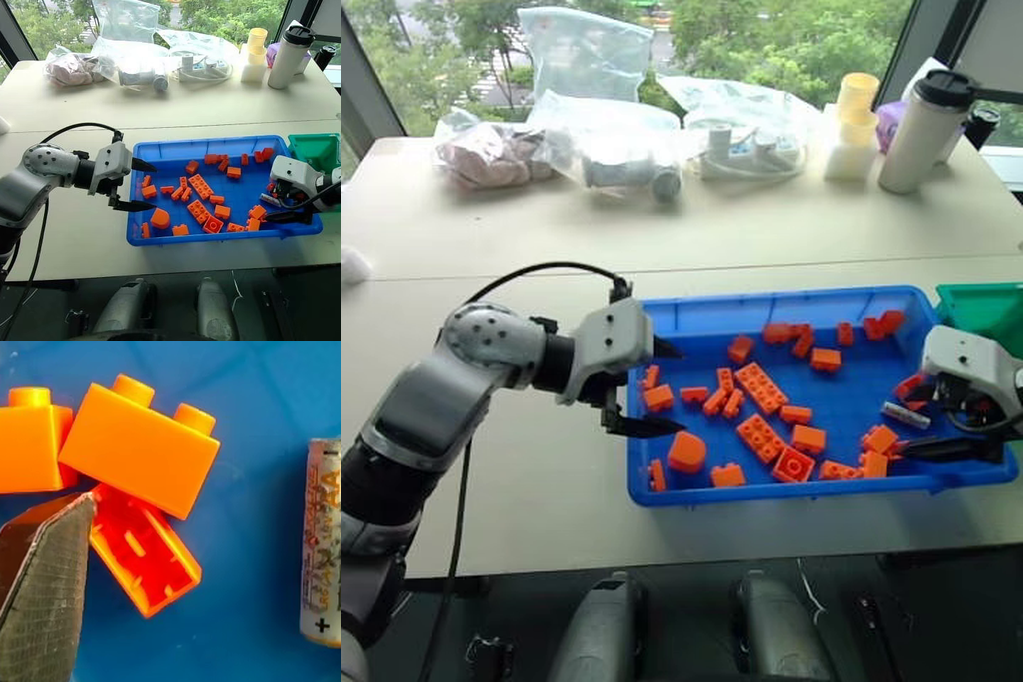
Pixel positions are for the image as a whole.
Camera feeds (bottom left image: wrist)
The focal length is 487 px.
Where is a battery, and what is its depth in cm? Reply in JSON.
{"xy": [333, 541], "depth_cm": 10.8}
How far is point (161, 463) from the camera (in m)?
0.10
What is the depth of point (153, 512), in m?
0.11
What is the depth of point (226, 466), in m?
0.12
